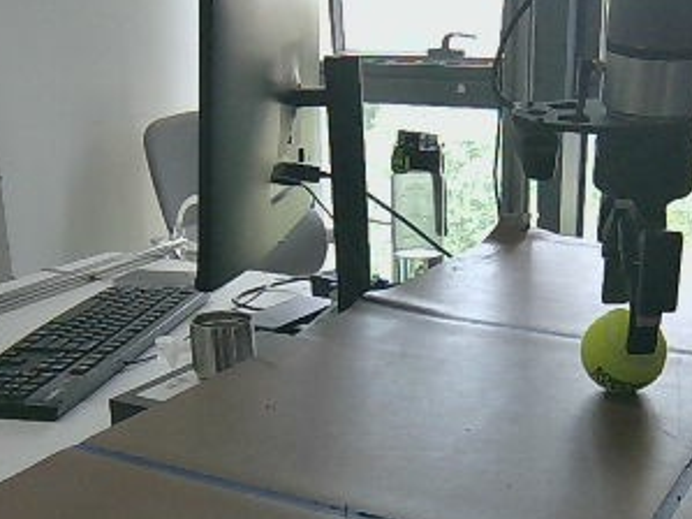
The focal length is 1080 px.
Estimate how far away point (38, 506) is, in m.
0.67
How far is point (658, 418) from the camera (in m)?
0.81
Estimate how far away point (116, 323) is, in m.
1.32
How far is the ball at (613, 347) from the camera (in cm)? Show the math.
Physical size ≈ 6.7 cm
Edges: (586, 330), (658, 376)
Size in the image = √((658 - 586)² + (376 - 330)²) = 85 px
Distance from the camera = focal length × physical size / size in the image = 1080 × 6.7 / 85 = 85.1 cm
